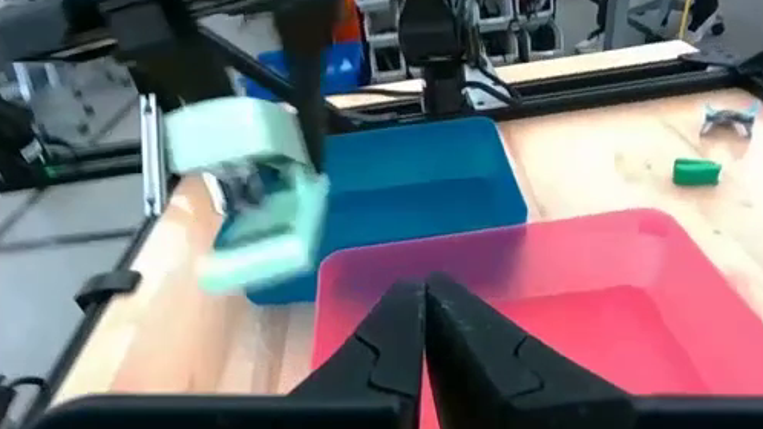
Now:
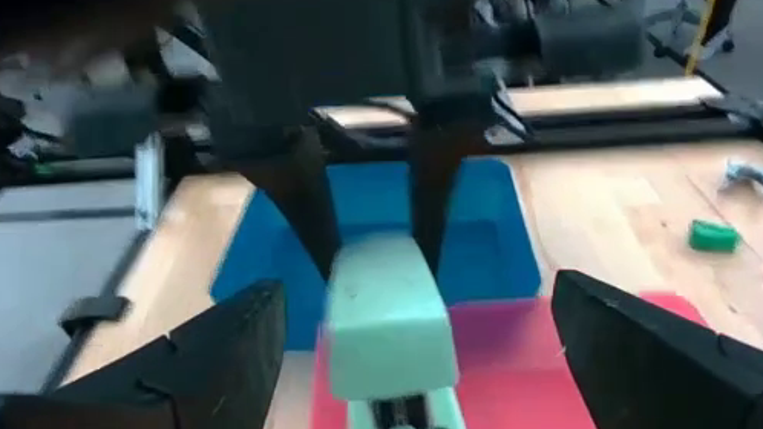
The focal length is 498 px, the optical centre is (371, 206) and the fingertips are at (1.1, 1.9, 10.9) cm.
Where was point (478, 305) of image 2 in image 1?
[467, 235]
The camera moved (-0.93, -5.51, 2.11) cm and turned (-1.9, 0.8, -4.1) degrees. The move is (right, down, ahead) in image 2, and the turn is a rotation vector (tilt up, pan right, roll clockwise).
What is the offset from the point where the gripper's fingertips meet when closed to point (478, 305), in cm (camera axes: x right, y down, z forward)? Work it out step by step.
In image 1: (467, 235)
Lens distortion: small
With the camera's turn undone = (467, 235) rotated by (1.9, -0.8, 4.1) degrees = (458, 225)
Shift in y = 225 - 305 = -80 px
Pixels from centre = 225 - 206 = 19 px
Depth = (focal length * move down - pixels from centre * move ahead) / shift = (498 * (-5.51) - 19 * 2.11) / (-80) = (-2743.98 - 40.09) / (-80) = -2784.07 / (-80) = 34.8 cm
Right of the camera = (x - centre x) * depth / focal length = (478 - 371) * 34.8 / 498 = 7.5 cm
Down from the camera = (y - centre y) * depth / focal length = (305 - 206) * 34.8 / 498 = 6.9 cm
Offset = (right, down, depth) - fingertips = (7.5, 6.9, 34.8) - (1.1, 1.9, 10.9) = (6.4, 5.0, 23.9) cm
Would the fingertips close on that exact spot? no
